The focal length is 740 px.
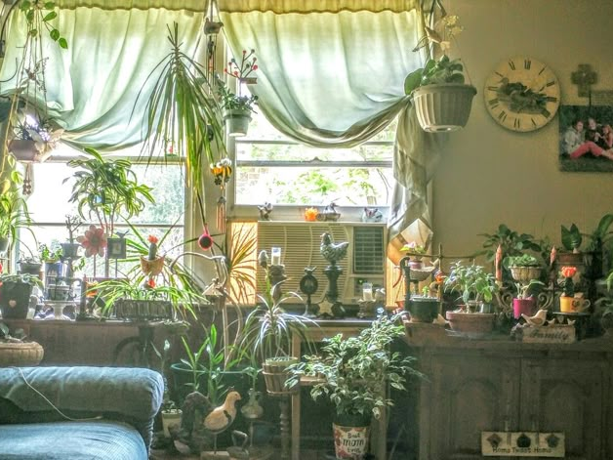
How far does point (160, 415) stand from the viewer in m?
3.67

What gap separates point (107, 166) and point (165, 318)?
32.2 inches

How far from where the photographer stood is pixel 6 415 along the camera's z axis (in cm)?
268

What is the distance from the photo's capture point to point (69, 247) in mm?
3705

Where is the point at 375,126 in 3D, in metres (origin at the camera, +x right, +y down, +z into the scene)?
(0.37, -0.56, 4.04)

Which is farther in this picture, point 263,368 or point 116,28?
point 116,28

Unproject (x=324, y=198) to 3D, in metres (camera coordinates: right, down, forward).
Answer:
(0.10, -0.18, 4.19)

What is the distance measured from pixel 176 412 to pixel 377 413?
1040 millimetres

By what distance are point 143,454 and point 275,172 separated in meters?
1.98

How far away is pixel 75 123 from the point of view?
13.2ft

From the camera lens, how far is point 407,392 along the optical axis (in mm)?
3736

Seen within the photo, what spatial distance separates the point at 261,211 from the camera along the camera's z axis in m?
4.07

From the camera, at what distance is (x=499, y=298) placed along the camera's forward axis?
3.56 metres

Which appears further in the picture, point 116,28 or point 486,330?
point 116,28

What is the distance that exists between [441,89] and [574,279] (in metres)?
1.14

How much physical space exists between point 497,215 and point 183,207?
174 centimetres

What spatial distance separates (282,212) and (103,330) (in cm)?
117

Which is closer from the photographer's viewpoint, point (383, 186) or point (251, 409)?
point (251, 409)

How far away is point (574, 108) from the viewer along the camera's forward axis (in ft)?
13.3

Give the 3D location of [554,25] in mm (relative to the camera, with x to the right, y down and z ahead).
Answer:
(1361, -1118, 4108)

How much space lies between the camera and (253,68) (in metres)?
4.02
